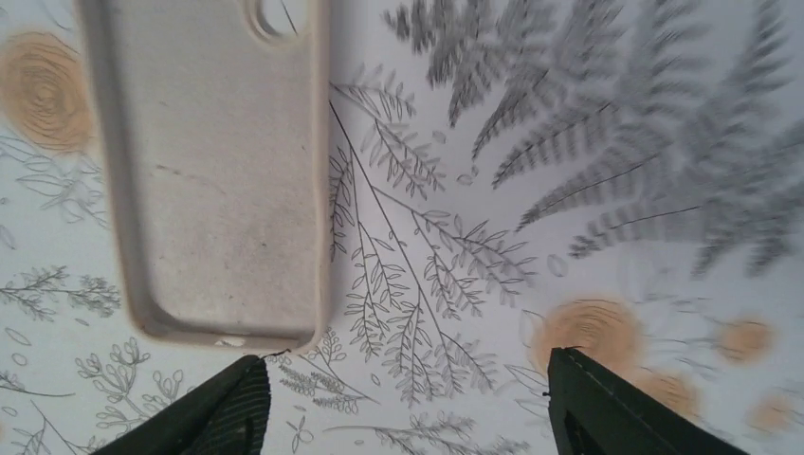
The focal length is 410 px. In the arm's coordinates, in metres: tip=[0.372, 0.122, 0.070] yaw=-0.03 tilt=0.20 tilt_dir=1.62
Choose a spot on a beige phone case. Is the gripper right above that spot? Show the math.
Beige phone case: at (208, 85)
Spot straight below the gripper: (416, 283)
Gap right in the picture ≈ -0.069 m
Gap up in the picture ≈ 0.071 m
Picture right, in the arm's axes = (cos(yaw), sin(yaw)) = (cos(-0.03), sin(-0.03)) = (1.000, -0.030)
Picture up, in the arm's axes = (-sin(yaw), cos(yaw)) = (0.030, 1.000)
Move = gap right · picture right + gap up · picture up = -0.069 · (1.000, -0.030) + 0.071 · (0.030, 1.000) = (-0.067, 0.073) m
Goal = tip + move = (0.372, 0.122) + (-0.067, 0.073) = (0.305, 0.195) m
Length of the move = √((-0.067)² + 0.073²) = 0.099 m
Lined up (within 0.02 m)? 0.099 ≥ 0.02, so no
